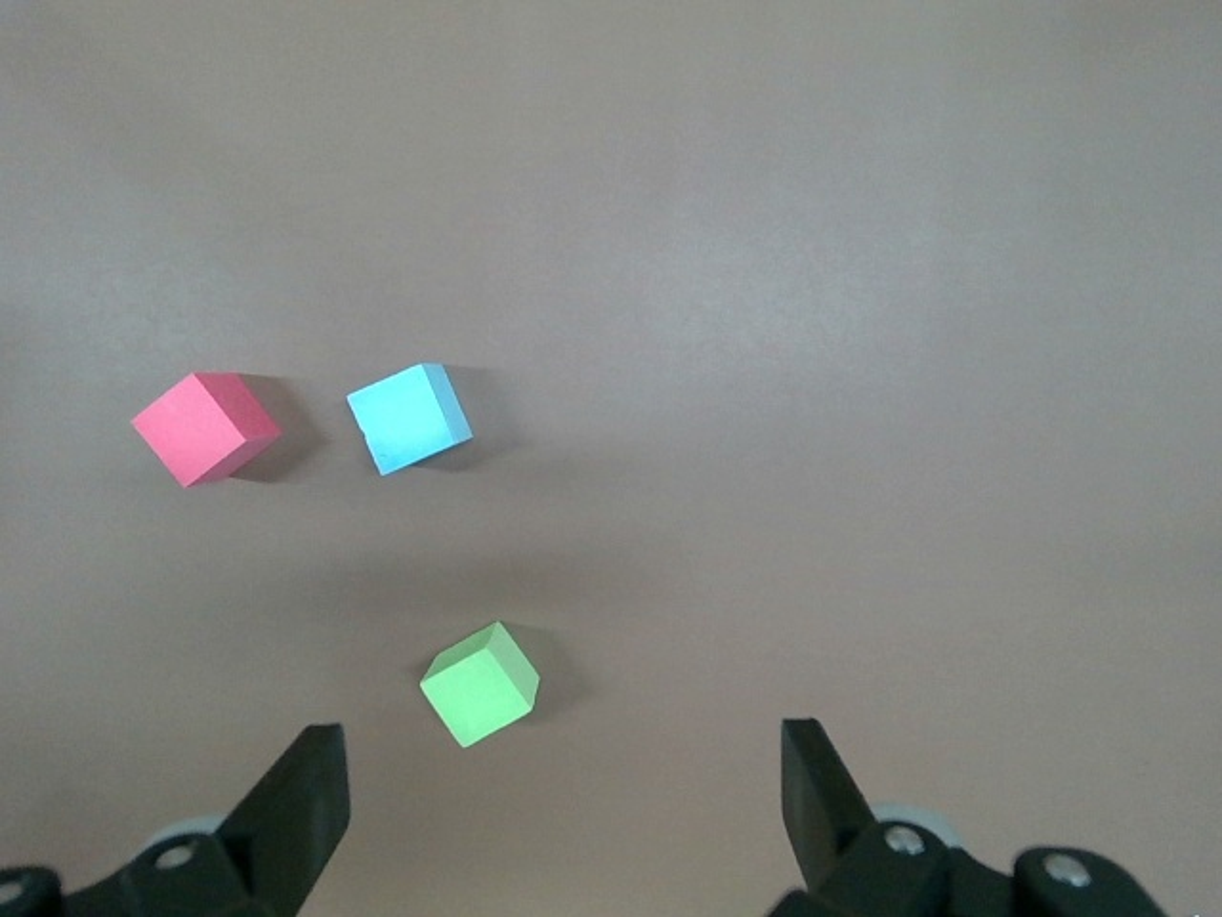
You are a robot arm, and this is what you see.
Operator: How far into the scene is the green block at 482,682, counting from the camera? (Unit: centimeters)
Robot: 53.2
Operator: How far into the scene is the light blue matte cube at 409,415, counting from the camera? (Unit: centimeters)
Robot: 51.0
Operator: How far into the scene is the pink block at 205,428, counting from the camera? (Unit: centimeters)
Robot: 51.3
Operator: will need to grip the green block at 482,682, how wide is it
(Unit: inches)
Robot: 3.0
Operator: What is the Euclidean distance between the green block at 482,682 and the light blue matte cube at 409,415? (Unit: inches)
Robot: 7.8
